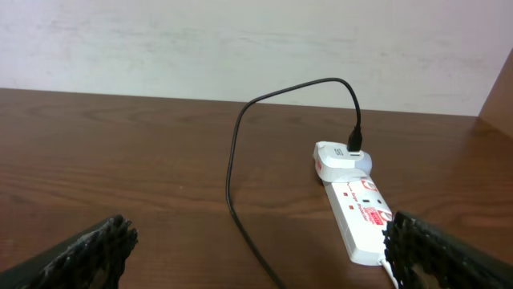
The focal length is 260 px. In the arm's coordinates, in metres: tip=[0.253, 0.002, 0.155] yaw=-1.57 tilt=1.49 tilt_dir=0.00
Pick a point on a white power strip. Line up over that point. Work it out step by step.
White power strip: pixel (362, 212)
Going straight down, the gripper lands: below the image
Error right in the image ≈ 0.129 m
Error up in the image ≈ 0.158 m
Image right, in the arm's axes = (cos(yaw), sin(yaw)) = (cos(-1.57), sin(-1.57)) = (0.001, -1.000)
Image up, in the arm's axes = (-sin(yaw), cos(yaw)) = (1.000, 0.001)
Move = error right × image right + error up × image up = 0.129 × (0.001, -1.000) + 0.158 × (1.000, 0.001) = (0.158, -0.129) m
Goal = tip + move = (0.253, 0.002) + (0.158, -0.129) = (0.411, -0.127) m
Length of the move = √(0.158² + (-0.129)²) = 0.204 m
Already lined up (within 0.02 m)? 0.204 ≥ 0.02, so no
